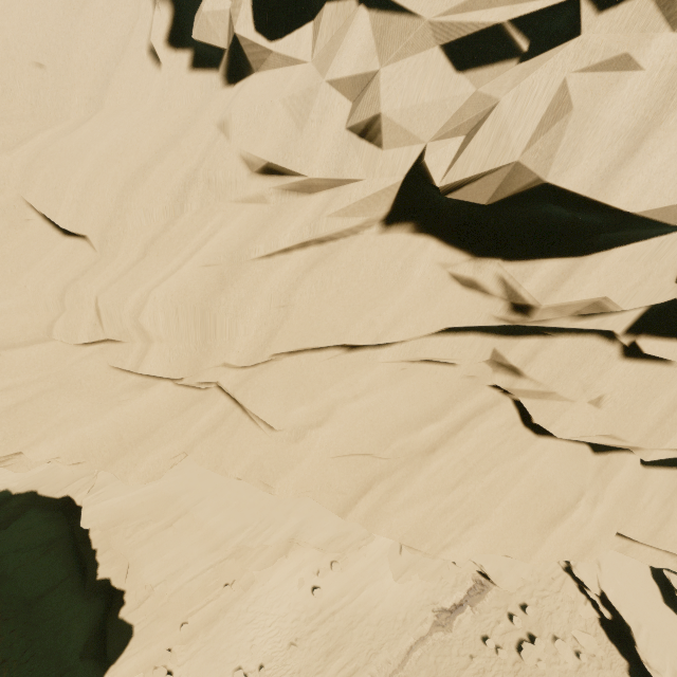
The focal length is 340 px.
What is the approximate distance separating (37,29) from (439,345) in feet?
33.3

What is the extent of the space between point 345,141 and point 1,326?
7.29 meters

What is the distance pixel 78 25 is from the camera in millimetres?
6609

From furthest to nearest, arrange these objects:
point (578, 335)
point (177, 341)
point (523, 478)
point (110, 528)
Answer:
point (110, 528) > point (523, 478) > point (578, 335) > point (177, 341)

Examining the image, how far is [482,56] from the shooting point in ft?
12.9

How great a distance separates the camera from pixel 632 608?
17000 millimetres

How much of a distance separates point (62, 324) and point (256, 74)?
19.1 feet

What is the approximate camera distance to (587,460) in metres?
8.18

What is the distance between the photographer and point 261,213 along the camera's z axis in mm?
5699

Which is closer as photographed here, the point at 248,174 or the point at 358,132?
the point at 358,132

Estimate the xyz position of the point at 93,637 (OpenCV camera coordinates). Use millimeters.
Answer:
(-11948, 14580, 16516)

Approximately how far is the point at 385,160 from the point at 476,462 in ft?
21.3

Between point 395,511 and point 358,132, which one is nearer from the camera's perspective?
point 358,132

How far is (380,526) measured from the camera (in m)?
6.96

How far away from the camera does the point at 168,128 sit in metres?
6.05

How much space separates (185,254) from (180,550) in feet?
59.0

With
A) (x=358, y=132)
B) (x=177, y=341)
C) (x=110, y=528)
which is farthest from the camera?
(x=110, y=528)

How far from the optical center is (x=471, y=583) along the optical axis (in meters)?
18.7

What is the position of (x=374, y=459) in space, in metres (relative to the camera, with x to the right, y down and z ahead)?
(0.76, 2.53, 7.07)

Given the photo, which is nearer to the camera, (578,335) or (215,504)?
(578,335)

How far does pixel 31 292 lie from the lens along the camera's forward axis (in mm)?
6742

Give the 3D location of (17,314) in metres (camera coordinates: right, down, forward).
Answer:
(-6.31, -0.47, 6.66)

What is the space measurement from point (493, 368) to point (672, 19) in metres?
5.84
